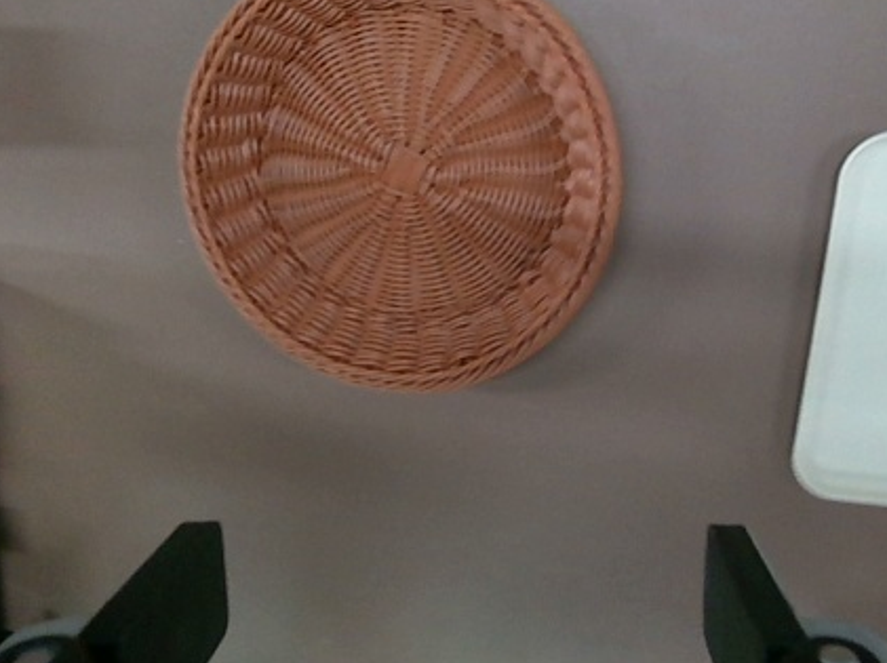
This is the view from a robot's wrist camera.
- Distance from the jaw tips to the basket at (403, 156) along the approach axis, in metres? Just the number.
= 0.421
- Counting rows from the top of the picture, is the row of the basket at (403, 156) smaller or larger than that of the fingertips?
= smaller
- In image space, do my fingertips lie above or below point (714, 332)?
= below
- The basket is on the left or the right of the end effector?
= left
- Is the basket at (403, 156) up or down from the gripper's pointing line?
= up
